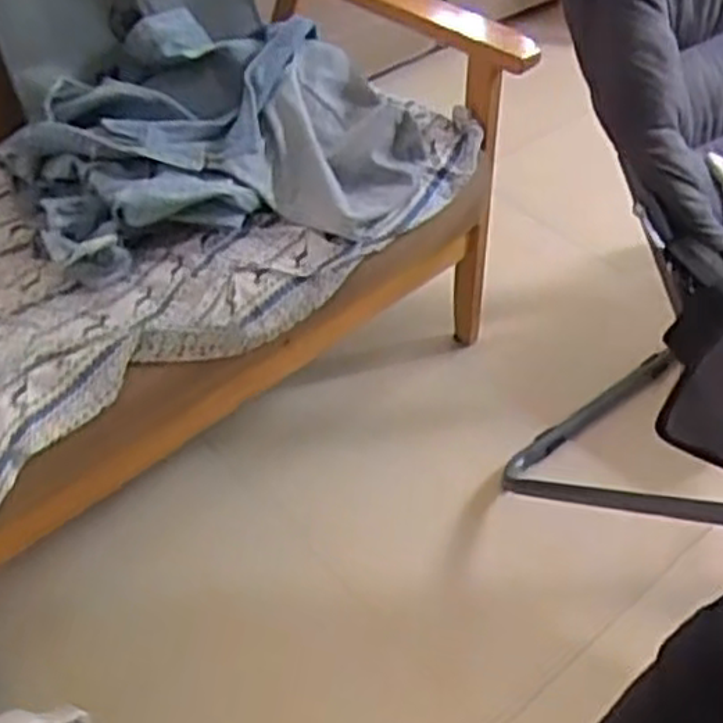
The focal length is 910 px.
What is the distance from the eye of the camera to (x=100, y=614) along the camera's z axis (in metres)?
1.137

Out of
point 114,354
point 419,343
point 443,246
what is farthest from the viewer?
point 419,343

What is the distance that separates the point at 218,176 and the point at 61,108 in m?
0.227

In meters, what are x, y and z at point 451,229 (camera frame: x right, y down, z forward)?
(0.123, -0.180, 1.245)

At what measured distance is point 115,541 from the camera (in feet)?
3.780

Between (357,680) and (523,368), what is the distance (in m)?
0.617

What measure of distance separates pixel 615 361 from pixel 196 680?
2.855ft

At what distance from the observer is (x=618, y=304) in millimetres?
1588

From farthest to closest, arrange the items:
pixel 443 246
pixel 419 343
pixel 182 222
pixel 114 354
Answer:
1. pixel 419 343
2. pixel 443 246
3. pixel 182 222
4. pixel 114 354

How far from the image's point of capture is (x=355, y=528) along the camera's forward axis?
1.252 m

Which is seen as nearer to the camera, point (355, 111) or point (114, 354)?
point (114, 354)

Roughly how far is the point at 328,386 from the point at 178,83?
505mm

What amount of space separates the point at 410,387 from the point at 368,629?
41.8 cm

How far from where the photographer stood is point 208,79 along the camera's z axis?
119.2 cm

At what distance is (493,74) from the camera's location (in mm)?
1160

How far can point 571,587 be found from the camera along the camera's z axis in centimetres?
122.5

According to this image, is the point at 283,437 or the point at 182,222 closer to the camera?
the point at 182,222

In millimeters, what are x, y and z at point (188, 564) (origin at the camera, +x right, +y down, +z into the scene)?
(-228, 267, 1181)

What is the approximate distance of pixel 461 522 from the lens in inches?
49.70

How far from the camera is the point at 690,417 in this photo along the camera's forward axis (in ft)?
2.888

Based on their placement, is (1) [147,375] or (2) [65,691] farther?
(2) [65,691]

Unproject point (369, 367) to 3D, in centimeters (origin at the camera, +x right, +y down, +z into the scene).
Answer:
(1.3, 0.9, 147.5)

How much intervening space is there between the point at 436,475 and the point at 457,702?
0.310 meters
